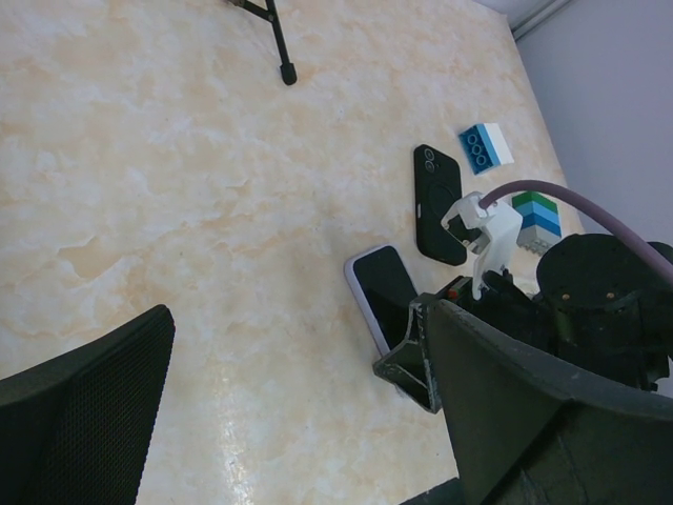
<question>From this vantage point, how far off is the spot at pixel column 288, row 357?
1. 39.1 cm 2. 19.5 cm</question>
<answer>1</answer>
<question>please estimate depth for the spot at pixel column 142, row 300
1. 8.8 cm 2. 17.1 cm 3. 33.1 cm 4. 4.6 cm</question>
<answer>3</answer>
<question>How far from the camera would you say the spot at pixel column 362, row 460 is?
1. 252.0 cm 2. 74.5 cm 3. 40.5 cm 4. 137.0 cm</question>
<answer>3</answer>
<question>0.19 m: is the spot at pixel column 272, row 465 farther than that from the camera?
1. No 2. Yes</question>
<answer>2</answer>
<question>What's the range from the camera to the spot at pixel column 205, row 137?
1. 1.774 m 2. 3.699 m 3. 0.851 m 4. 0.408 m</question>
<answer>4</answer>
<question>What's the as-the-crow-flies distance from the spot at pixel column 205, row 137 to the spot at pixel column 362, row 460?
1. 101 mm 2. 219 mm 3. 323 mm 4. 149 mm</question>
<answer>3</answer>
